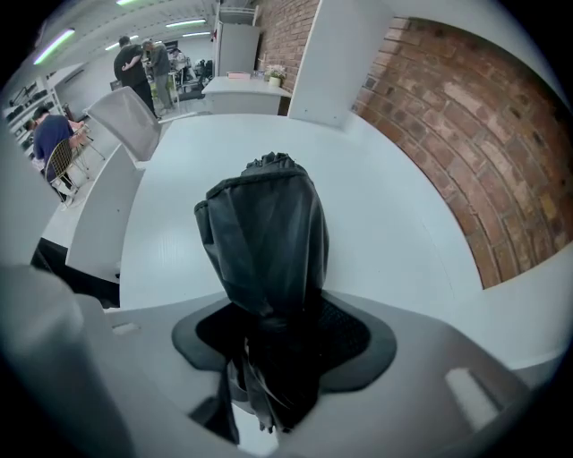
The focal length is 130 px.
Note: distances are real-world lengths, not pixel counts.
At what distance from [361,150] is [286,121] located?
0.269 meters

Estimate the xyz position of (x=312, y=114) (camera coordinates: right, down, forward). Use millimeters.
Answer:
(102, -405, 399)

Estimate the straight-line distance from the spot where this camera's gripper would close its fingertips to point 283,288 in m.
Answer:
0.032

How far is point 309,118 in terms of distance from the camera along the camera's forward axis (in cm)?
41.1

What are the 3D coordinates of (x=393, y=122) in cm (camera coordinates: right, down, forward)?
(38.8, -37.0, 33.2)

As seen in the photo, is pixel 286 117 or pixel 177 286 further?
pixel 286 117

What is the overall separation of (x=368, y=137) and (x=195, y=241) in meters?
0.563

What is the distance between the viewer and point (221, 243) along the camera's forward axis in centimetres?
7.4

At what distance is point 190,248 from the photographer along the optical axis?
15.0 cm

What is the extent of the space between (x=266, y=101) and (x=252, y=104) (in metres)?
0.095

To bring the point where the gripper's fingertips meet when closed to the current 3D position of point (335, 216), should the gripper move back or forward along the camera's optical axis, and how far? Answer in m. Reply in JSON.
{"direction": "forward", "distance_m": 0.116}

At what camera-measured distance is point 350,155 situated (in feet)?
1.152

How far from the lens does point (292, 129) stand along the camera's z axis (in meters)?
0.357

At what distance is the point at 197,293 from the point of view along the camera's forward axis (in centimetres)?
12.9

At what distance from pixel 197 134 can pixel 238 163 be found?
168 mm

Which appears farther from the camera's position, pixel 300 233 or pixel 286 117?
pixel 286 117

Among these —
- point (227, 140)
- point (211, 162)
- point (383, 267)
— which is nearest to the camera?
point (383, 267)

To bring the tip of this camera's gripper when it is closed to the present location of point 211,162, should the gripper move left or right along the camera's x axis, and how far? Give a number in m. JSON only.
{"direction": "left", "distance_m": 0.130}

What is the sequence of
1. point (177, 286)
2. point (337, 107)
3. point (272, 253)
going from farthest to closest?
point (337, 107), point (177, 286), point (272, 253)

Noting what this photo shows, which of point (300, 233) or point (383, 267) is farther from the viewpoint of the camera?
point (383, 267)

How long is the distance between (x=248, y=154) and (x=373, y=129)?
0.425 metres

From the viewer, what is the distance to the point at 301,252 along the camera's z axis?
7.7 centimetres

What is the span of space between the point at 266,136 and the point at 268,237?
332 mm

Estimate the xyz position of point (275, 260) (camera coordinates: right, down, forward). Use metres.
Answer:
(-0.005, 0.019, 0.076)

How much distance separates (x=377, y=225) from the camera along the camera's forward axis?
236 millimetres

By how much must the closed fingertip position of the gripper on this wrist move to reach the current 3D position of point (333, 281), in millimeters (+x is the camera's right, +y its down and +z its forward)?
(73, 20, 62)

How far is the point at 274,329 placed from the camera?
0.085 m
